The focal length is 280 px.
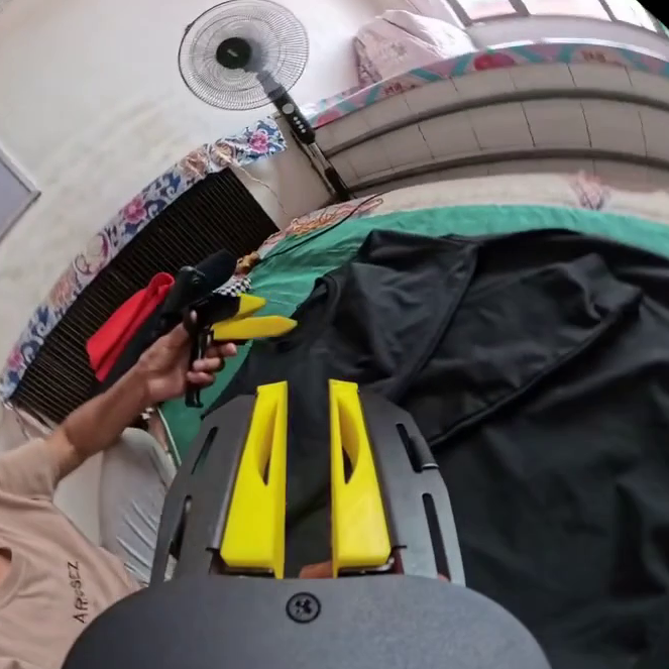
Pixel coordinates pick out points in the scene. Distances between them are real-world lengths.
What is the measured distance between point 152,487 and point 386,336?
672 mm

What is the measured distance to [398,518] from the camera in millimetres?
60

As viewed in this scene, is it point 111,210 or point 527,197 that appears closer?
point 527,197

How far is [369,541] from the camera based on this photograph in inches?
2.15

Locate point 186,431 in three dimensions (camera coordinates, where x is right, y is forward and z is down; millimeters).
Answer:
(-412, 681, 256)

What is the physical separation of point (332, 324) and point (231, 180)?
4.284 ft

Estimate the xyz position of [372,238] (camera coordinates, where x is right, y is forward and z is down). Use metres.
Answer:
(0.102, 0.743, -0.257)

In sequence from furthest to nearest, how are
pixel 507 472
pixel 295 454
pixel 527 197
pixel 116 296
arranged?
pixel 116 296 > pixel 527 197 > pixel 295 454 > pixel 507 472

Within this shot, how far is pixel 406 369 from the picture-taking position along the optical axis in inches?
16.77

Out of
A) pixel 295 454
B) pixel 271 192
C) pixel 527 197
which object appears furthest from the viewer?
pixel 271 192

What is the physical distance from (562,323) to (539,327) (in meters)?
0.037

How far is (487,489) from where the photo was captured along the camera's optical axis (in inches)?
10.02

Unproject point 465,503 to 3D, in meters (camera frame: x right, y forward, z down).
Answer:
(0.149, 0.255, 0.176)

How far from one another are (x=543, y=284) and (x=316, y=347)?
440mm

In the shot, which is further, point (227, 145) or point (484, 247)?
point (227, 145)

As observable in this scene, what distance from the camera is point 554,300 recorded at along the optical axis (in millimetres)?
370

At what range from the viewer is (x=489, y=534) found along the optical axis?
22.2 cm

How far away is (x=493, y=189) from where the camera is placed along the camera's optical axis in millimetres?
763

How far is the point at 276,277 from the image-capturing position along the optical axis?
1.111 m

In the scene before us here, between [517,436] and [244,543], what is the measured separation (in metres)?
0.334

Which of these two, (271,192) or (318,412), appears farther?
(271,192)

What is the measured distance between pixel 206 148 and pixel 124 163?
0.458 meters

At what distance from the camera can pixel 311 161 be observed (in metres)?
1.927
